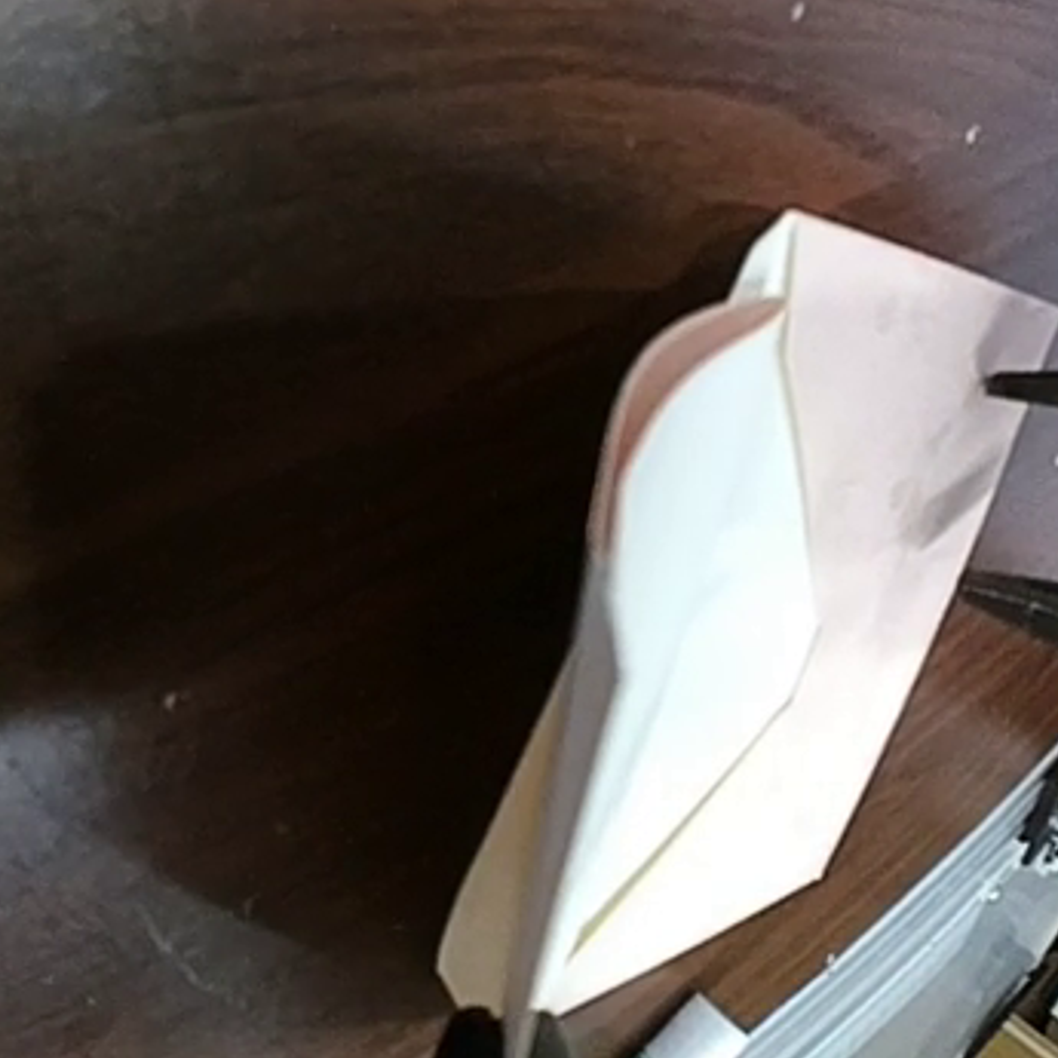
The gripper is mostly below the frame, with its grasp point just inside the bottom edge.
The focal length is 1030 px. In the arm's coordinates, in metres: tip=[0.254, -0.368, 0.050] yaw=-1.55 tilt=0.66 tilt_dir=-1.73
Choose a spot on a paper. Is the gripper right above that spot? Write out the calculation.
Paper: pixel (811, 443)
Where the gripper would land: (282, 794)
Error right in the image ≈ 0.095 m
Error up in the image ≈ 0.021 m
Image right, in the arm's axes = (cos(yaw), sin(yaw)) = (cos(-1.55), sin(-1.55)) = (0.021, -1.000)
Image up, in the arm's axes = (-sin(yaw), cos(yaw)) = (1.000, 0.021)
Move = error right × image right + error up × image up = 0.095 × (0.021, -1.000) + 0.021 × (1.000, 0.021) = (0.023, -0.095) m
New position = tip + move = (0.254, -0.368) + (0.023, -0.095) = (0.277, -0.463) m
Distance to move = √(0.023² + (-0.095)²) = 0.098 m
Lined up (within 0.02 m)? 0.098 ≥ 0.02, so no
